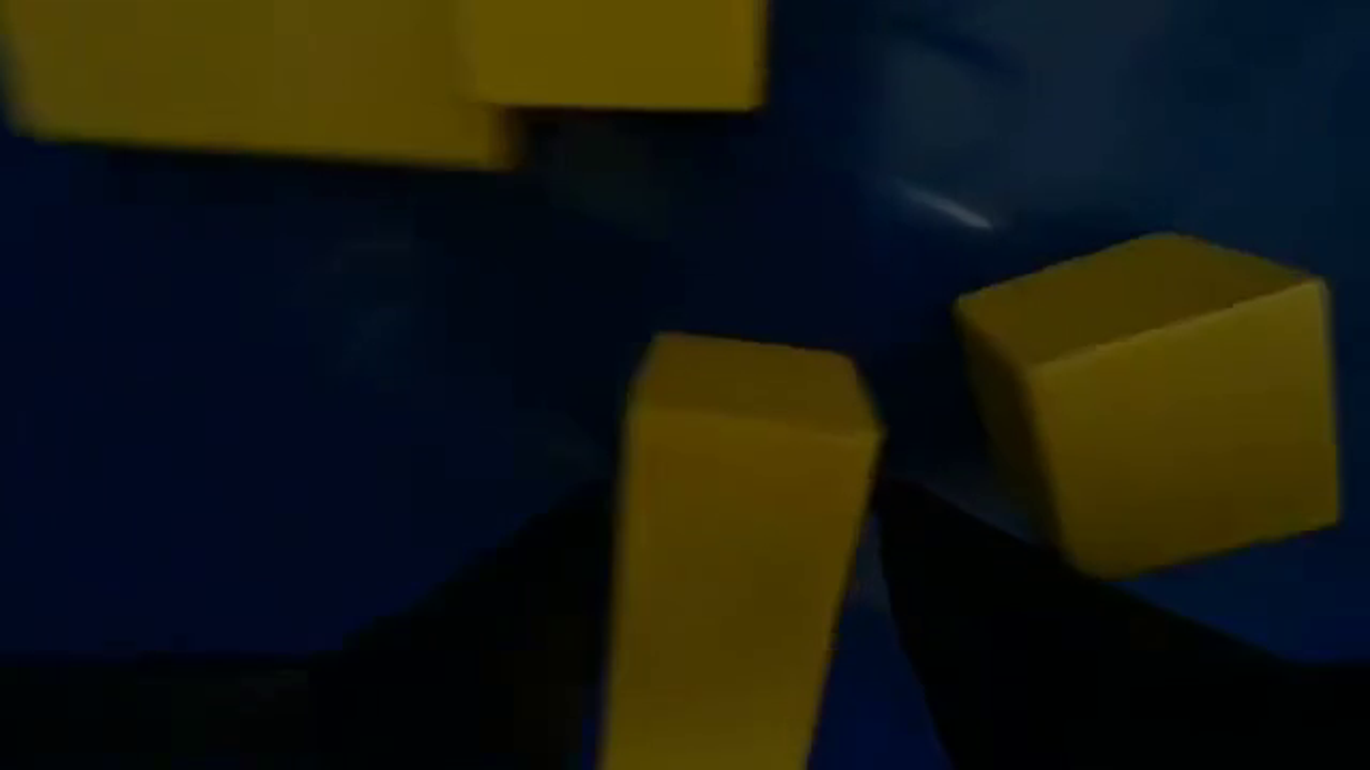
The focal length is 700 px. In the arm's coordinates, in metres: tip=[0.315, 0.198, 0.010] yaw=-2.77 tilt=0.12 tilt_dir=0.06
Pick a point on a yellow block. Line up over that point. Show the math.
Yellow block: at (1148, 349)
Going straight down, the gripper lands at: (754, 511)
Gap right in the image ≈ 0.042 m
Gap up in the image ≈ 0.034 m
Image right, in the arm's axes = (cos(yaw), sin(yaw)) = (cos(-2.77), sin(-2.77)) = (-0.932, -0.363)
Image up, in the arm's axes = (-sin(yaw), cos(yaw)) = (0.363, -0.932)
Move = gap right × image right + gap up × image up = 0.042 × (-0.932, -0.363) + 0.034 × (0.363, -0.932) = (-0.027, -0.047) m
Target = tip + move = (0.315, 0.198) + (-0.027, -0.047) = (0.288, 0.151) m
Length of the move = √((-0.027)² + (-0.047)²) = 0.054 m
Lined up already (within 0.02 m)? 0.054 ≥ 0.02, so no
